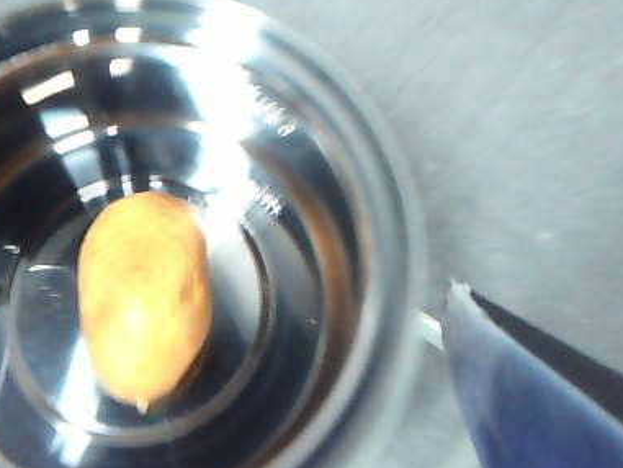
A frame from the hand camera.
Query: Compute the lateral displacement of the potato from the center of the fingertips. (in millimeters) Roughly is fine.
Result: left: 34
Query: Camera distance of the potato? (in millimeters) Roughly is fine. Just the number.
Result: 299
